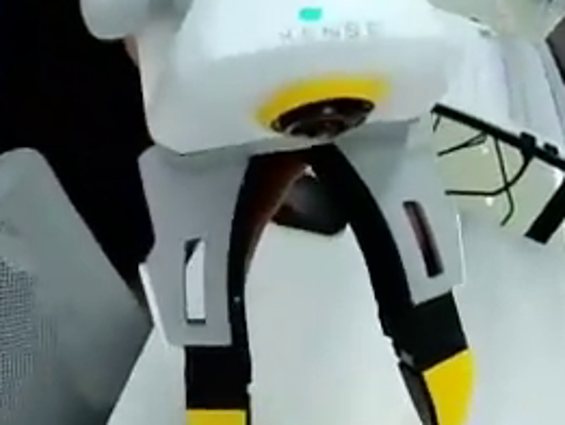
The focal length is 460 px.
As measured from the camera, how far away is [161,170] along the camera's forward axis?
14.3cm

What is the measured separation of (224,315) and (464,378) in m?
0.092

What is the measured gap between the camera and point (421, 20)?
0.087m

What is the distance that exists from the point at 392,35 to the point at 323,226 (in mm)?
380

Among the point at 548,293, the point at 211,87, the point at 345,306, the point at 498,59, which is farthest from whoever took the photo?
the point at 498,59

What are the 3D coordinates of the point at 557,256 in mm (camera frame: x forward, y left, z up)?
(510, -352, -39)

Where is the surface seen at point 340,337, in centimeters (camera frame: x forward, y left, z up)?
(38.2, -5.1, -10.7)

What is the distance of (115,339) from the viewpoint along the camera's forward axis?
14.45 inches

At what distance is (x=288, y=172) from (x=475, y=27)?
0.582m

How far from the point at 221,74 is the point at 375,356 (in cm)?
33.6

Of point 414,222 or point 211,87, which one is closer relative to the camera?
point 211,87

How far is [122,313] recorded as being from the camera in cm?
37.1

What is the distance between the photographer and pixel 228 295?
146 millimetres

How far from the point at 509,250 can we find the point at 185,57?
20.06 inches

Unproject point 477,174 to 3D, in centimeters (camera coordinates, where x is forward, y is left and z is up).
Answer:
(178.8, -80.4, 18.9)

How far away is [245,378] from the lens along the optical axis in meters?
0.146

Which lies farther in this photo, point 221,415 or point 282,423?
point 282,423

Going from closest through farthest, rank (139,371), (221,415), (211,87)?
1. (211,87)
2. (221,415)
3. (139,371)

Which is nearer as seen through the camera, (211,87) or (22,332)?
(211,87)

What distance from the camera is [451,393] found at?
0.152 m

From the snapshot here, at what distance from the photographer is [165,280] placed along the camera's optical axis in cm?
14.5

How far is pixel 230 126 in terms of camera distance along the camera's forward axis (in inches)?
4.25

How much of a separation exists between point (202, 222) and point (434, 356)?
9.3 cm
